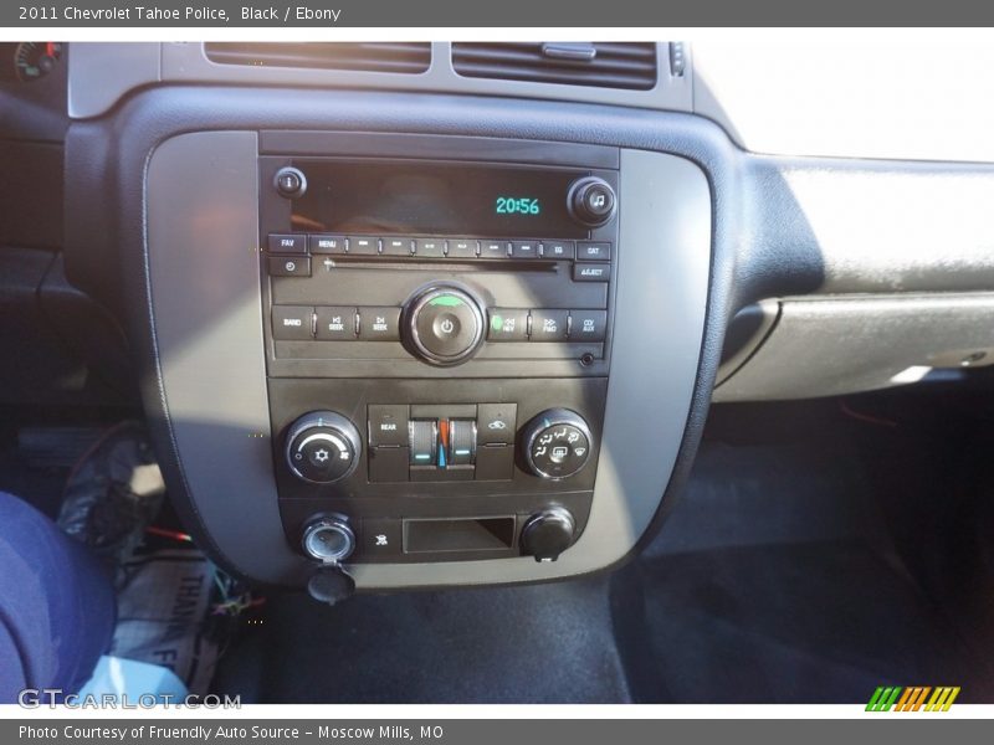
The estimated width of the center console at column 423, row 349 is 37.1 cm.
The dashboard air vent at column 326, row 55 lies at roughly 58.6 cm from the camera.
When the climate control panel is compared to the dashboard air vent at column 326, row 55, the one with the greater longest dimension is the climate control panel.
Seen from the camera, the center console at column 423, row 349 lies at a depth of 59.9 cm.
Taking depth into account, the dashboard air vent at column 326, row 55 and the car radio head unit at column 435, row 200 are 11.6 cm apart.
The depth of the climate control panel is 64.5 cm.
